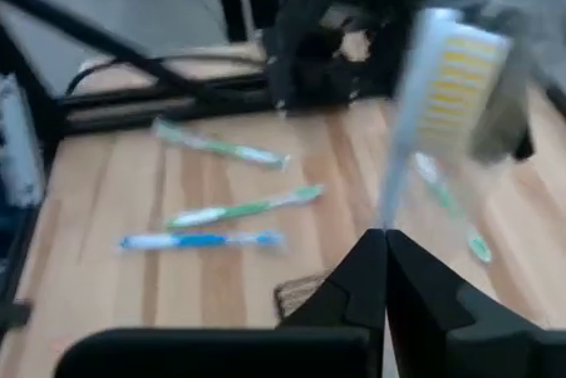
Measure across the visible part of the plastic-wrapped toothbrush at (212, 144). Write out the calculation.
True size ~ 19.3 cm
Opposite edges: (153, 127), (284, 165)
Size in pixels = sqrt((284 - 153)**2 + (165 - 127)**2) = 136 px
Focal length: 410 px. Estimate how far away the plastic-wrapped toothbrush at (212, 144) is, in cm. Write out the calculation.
Depth = focal length * true size / size in pixels = 410 * 19.3 / 136 = 58.2 cm
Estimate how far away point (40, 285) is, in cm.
42.8
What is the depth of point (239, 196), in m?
0.508
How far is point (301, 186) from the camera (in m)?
0.521
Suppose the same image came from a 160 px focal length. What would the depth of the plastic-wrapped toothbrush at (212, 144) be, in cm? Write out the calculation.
Depth = focal length * true size / size in pixels = 160 * 19.3 / 136 = 22.7 cm
